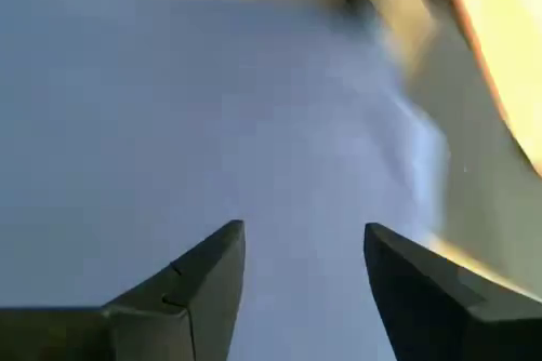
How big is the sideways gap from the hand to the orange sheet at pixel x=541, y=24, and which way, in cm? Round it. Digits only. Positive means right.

16

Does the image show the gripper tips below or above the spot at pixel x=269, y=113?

below

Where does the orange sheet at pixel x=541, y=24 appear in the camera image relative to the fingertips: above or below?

above

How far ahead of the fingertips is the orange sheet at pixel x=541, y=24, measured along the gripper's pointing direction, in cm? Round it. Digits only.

14

